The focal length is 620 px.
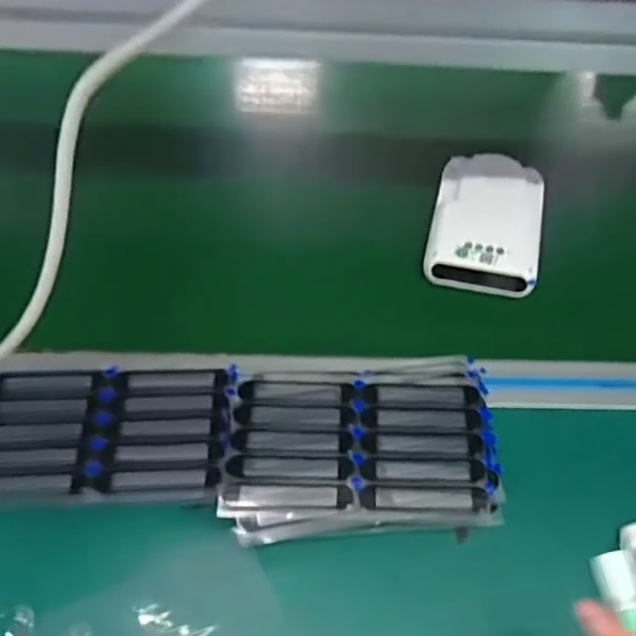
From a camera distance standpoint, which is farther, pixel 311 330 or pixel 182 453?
pixel 311 330

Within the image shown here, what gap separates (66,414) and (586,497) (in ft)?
1.45

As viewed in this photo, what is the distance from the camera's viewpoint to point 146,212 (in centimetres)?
78.6

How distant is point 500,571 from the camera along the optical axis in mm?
598

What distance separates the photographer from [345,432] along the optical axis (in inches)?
15.85

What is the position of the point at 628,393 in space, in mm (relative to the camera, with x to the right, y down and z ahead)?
(259, 62, 484)

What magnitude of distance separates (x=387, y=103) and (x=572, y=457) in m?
0.58

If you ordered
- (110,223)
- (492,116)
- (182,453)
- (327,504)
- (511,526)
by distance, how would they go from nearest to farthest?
(327,504)
(182,453)
(511,526)
(110,223)
(492,116)

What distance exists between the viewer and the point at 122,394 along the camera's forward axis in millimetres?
447

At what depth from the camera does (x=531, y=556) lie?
0.58 m

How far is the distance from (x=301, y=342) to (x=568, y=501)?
0.38 meters

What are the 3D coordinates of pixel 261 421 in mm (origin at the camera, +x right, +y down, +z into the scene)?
(-37, 70, 412)

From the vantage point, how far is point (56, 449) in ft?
1.39

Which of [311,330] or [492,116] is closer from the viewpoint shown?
[311,330]

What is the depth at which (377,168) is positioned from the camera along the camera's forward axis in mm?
973

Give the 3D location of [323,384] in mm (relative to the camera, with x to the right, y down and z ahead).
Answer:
(5, 48, 428)

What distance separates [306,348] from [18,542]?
435 millimetres

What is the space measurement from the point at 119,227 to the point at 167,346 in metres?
0.15

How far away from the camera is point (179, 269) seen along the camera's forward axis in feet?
2.62

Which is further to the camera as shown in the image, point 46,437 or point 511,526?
point 511,526

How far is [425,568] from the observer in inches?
25.16

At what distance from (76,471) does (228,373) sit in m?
0.12

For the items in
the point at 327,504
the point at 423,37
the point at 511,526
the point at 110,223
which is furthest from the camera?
the point at 110,223
